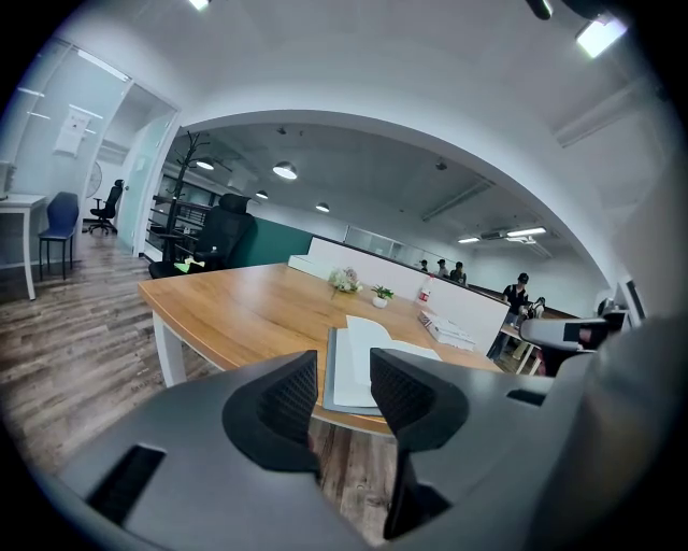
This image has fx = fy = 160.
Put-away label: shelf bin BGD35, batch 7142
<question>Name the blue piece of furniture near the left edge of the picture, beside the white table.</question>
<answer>It is a chair.</answer>
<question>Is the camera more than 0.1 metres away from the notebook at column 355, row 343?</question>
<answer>yes</answer>
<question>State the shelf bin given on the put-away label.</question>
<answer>The shelf bin is BGD35.</answer>
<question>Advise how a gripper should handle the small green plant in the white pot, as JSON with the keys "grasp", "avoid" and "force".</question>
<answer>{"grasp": "the sides of the pot", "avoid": "squeezing or pulling the leaves", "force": "gentle but firm, keeping it upright"}</answer>
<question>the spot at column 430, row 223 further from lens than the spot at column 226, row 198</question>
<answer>yes</answer>
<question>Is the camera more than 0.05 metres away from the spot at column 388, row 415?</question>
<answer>yes</answer>
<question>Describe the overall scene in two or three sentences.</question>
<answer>This is a wide, fisheye view of an office with a wooden-topped table in the middle and the dark jaws of a gripper in the foreground. Chairs and a glass-walled room are on the left, over a wood-look floor. Several people are in the background on the right, beyond a low partition, under ceiling lights.</answer>
